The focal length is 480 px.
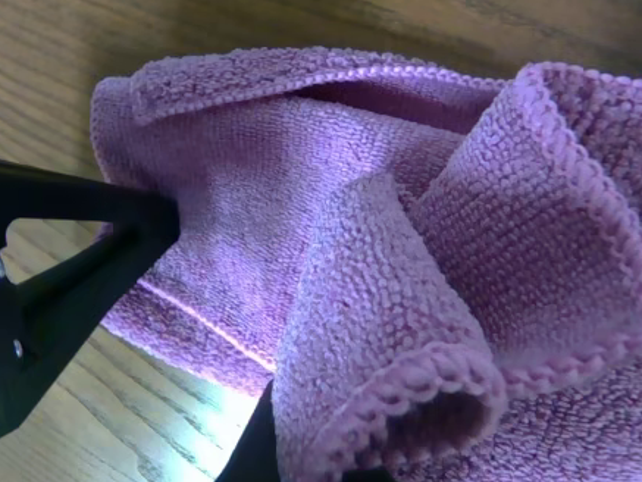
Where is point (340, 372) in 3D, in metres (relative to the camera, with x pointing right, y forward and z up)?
(0.003, 0.068, -0.019)

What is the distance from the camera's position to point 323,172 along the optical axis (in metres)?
0.129

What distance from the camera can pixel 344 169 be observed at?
0.127 metres

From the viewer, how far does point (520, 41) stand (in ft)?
0.420

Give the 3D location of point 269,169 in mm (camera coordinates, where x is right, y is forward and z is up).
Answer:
(-15, 135, 20)

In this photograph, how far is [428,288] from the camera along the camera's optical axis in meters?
0.073

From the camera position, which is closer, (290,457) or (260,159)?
(290,457)

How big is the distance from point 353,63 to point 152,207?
7.4 cm

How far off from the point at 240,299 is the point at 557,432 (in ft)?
0.305

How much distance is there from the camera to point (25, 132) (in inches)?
7.18

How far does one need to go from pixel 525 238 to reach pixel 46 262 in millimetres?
177

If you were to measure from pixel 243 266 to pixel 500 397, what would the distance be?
3.81 inches

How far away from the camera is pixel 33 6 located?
0.174m

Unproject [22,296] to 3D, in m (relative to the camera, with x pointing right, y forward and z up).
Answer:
(-0.080, 0.123, -0.015)

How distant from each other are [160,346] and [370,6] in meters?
0.129

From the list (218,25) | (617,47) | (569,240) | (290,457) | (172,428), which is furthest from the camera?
(172,428)

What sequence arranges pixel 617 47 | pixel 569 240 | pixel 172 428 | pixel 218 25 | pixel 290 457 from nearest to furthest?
1. pixel 290 457
2. pixel 569 240
3. pixel 617 47
4. pixel 218 25
5. pixel 172 428

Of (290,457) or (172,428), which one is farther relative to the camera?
(172,428)

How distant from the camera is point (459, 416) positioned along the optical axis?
0.233 ft

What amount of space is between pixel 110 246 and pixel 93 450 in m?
0.103

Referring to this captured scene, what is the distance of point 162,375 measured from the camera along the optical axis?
17.6cm

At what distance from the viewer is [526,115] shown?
0.095m

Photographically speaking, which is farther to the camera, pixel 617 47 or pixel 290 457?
pixel 617 47
